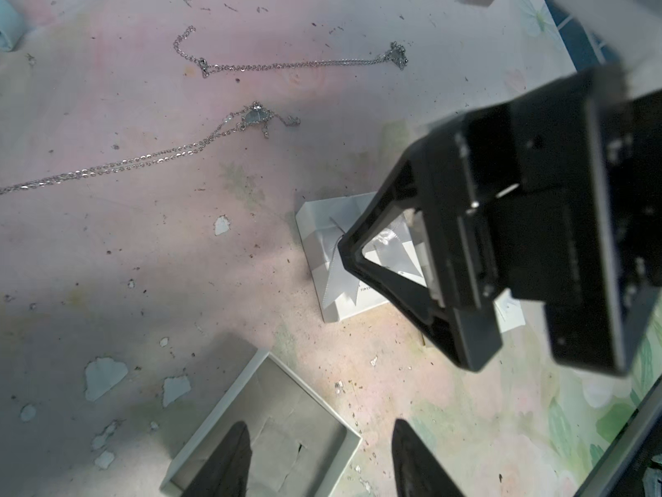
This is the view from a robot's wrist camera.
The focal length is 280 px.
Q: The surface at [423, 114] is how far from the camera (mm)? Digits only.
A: 276
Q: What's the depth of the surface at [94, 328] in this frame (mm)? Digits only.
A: 137
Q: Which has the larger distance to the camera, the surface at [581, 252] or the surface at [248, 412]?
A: surface at [248, 412]
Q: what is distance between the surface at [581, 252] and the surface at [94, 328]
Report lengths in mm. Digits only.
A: 196
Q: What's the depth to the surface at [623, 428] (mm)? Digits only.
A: 286
